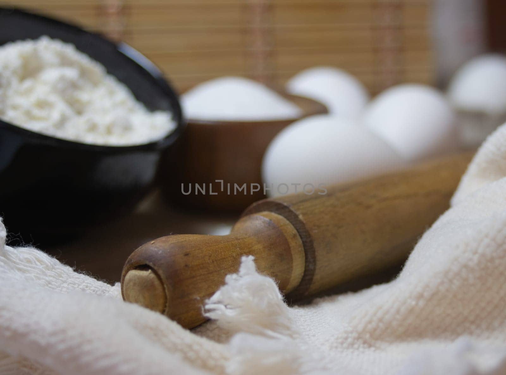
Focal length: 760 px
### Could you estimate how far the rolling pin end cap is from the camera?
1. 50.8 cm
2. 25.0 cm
2

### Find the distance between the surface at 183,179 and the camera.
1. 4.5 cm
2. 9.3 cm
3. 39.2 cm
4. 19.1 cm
3

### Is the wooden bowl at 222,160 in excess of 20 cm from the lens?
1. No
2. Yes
2

